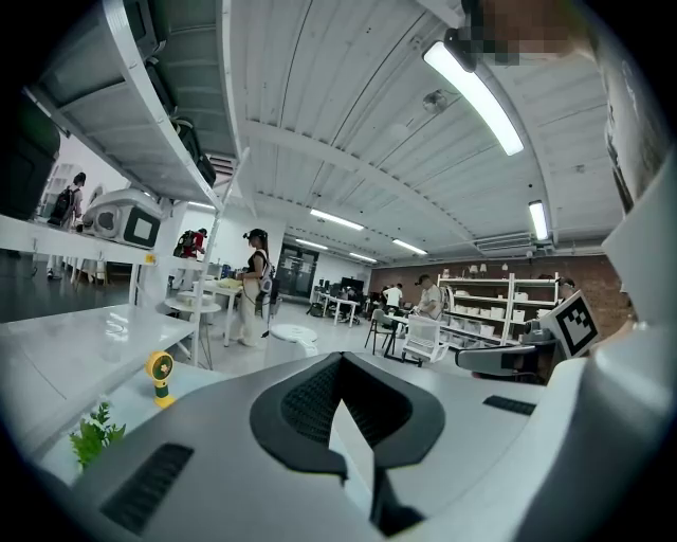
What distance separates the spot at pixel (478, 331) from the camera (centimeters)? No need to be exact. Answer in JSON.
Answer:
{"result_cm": 288}
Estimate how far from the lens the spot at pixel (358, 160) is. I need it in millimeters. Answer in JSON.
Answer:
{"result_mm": 2035}
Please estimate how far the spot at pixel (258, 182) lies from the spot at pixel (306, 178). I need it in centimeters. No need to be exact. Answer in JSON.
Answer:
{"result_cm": 122}
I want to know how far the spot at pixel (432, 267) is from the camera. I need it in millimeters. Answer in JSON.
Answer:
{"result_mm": 4641}
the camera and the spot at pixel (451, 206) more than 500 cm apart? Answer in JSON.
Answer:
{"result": false}
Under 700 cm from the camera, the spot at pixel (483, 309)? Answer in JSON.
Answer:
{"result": true}
